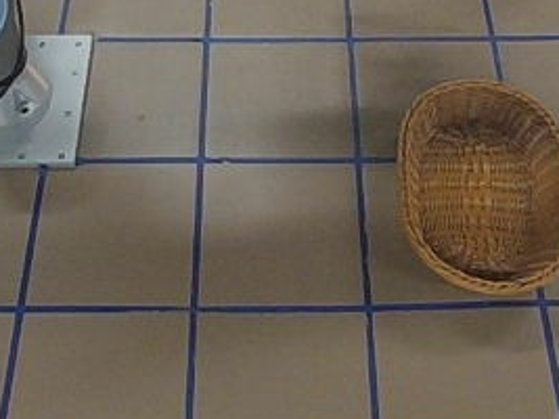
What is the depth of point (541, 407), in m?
0.99
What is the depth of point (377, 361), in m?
1.02
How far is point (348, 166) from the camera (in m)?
1.18
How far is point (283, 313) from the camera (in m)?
1.06
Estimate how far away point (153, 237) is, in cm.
111.7
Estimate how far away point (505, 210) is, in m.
1.12
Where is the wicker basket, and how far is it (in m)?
(488, 179), 1.141 m
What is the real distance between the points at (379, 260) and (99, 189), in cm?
42.9
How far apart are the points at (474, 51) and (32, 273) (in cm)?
78.3
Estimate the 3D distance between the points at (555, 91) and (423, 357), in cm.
50.7
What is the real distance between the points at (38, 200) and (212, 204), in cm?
26.0
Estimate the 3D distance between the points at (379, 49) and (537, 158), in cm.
32.4
